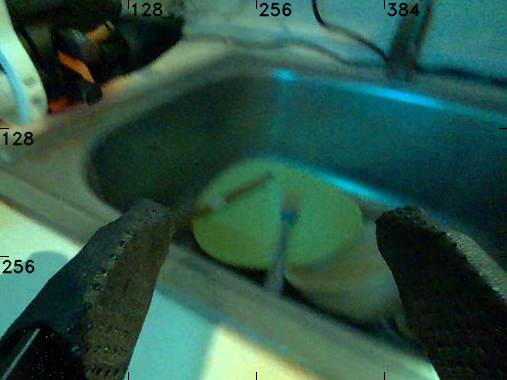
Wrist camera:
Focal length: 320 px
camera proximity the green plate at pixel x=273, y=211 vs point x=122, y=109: point x=122, y=109
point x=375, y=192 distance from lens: 46.9cm
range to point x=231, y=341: 14.4cm
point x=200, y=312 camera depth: 15.5cm
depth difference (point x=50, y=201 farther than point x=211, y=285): 5.5cm
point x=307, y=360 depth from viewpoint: 13.7cm
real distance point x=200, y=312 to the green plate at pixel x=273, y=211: 29.7cm
